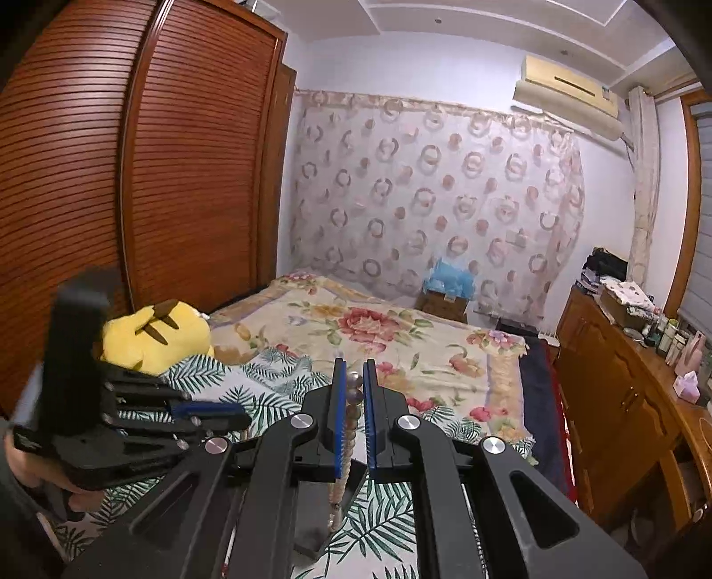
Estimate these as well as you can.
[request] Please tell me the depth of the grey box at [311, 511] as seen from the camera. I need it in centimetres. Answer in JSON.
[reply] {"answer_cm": 25.4}
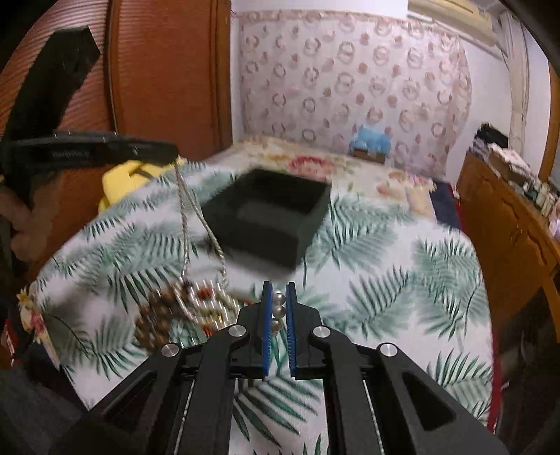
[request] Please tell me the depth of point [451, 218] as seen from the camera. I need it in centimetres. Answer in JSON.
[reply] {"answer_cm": 82.5}
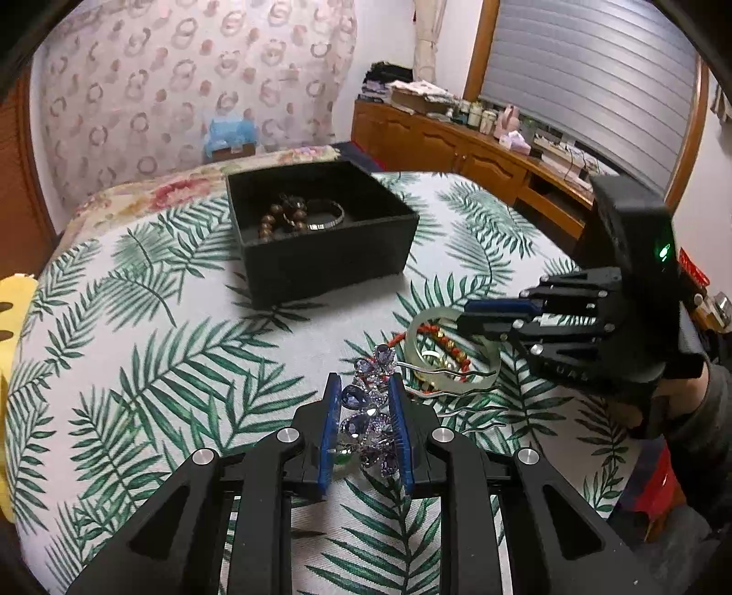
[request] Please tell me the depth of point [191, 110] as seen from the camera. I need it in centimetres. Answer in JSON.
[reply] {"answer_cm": 123.1}
